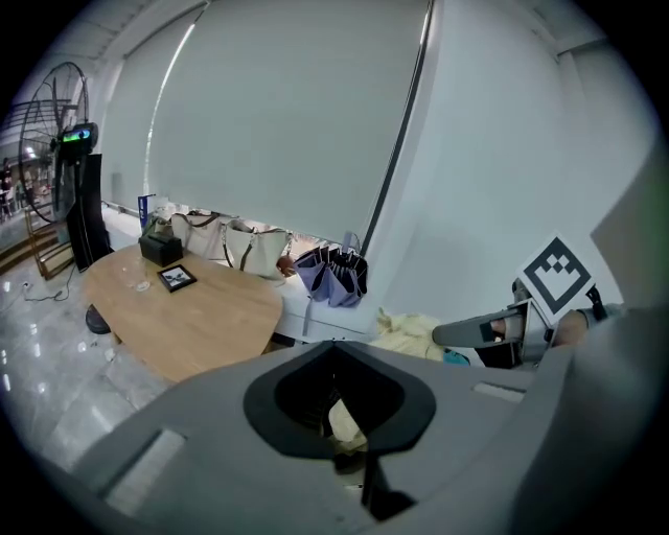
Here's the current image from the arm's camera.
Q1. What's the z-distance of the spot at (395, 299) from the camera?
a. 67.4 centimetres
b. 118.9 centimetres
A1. a.

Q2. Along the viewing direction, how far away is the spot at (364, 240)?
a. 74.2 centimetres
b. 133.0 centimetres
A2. a.

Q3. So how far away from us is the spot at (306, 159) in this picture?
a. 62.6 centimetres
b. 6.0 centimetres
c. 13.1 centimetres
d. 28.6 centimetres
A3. a.

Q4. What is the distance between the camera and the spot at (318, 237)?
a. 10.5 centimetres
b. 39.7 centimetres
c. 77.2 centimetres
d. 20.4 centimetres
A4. c.

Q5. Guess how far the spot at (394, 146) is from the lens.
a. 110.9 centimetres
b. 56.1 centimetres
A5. b.

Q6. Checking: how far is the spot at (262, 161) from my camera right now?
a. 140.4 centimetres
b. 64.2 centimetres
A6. b.

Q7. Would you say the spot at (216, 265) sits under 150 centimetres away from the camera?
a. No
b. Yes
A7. b.

